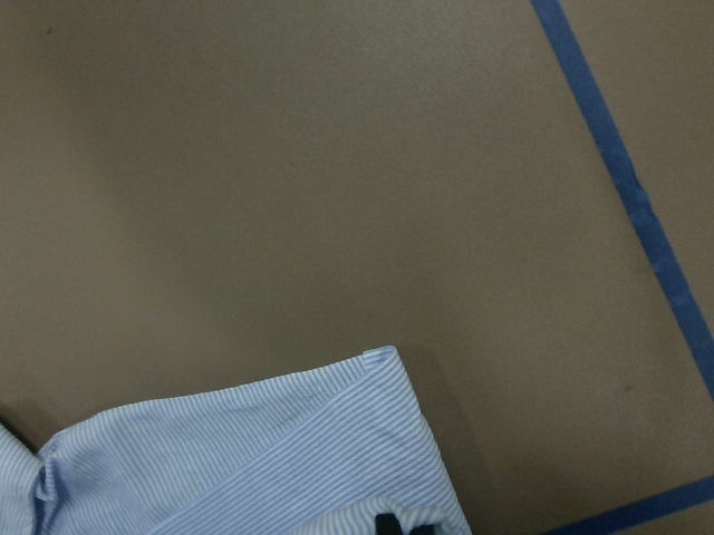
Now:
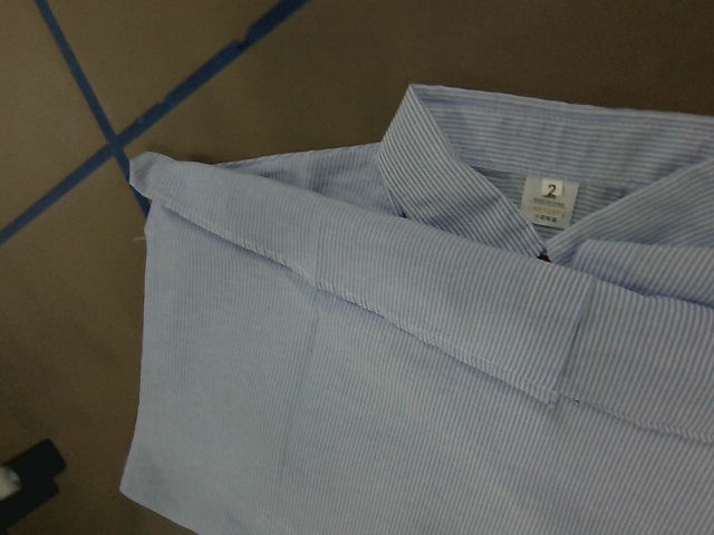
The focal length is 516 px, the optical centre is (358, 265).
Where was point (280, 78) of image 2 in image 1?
out of view
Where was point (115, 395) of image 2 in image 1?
out of view
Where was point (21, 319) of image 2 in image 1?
out of view
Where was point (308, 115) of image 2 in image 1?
out of view
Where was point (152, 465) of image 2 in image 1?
out of view
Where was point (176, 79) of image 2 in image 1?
out of view
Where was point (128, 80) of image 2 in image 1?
out of view
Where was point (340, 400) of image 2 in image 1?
out of view
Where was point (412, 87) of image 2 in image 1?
out of view
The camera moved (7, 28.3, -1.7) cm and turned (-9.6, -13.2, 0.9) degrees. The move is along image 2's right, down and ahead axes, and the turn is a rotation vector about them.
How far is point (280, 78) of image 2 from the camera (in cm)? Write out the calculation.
Match in image 1: out of view, so can't triangulate
Depth by eye ~ 30.5 cm
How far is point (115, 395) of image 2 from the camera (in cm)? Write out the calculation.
Match in image 1: out of view, so can't triangulate
Depth by eye ~ 42.8 cm
